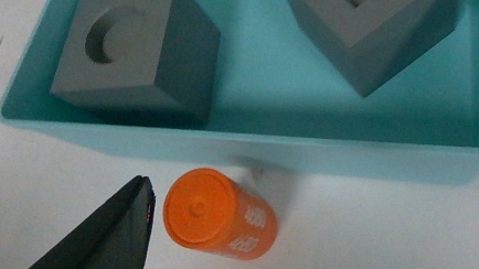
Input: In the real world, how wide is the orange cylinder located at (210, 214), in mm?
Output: The orange cylinder located at (210, 214): about 43 millimeters.
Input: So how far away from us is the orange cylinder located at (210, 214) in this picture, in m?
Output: Maybe 0.247 meters.
